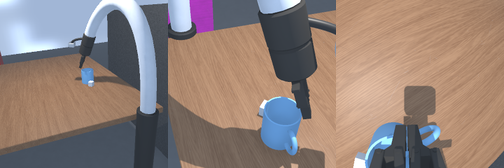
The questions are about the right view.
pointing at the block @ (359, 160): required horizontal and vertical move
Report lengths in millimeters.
left: 76 mm and down: 87 mm
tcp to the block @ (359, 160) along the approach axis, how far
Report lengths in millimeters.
28 mm
